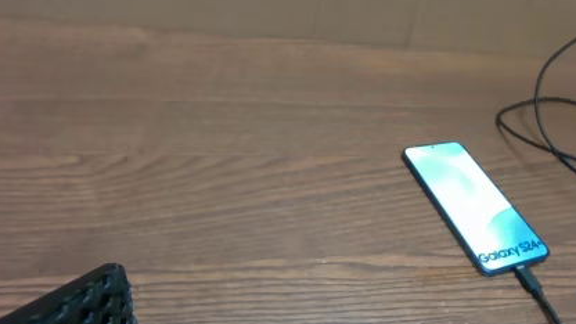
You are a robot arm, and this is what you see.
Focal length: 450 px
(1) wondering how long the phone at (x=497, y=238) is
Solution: 15 centimeters.
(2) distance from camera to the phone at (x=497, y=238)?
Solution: 40 centimeters.
